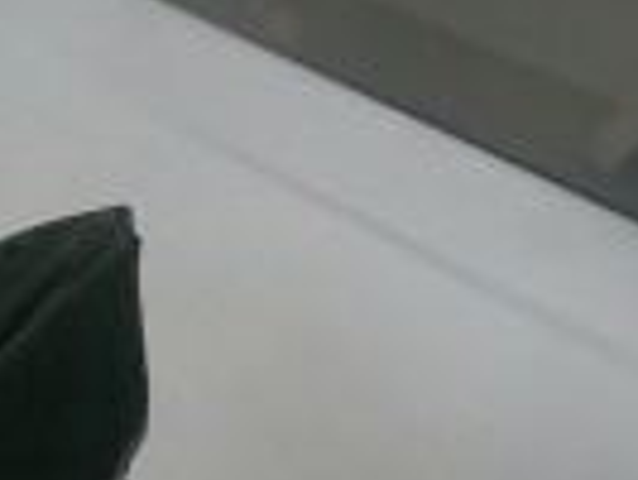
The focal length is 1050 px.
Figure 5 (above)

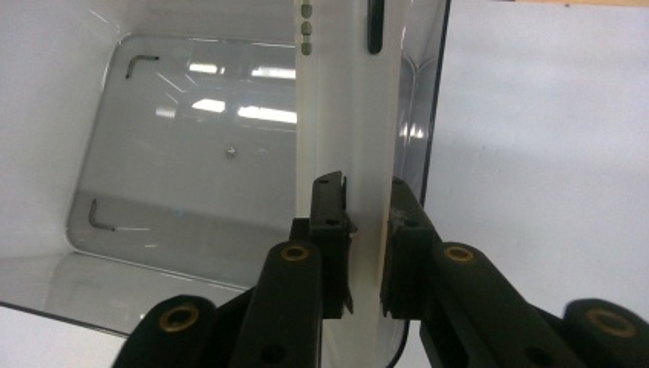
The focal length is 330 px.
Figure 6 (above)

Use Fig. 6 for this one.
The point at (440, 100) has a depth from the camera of 206 mm.
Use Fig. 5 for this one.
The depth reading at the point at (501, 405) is 245 mm.
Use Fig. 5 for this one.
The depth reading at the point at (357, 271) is 277 mm.
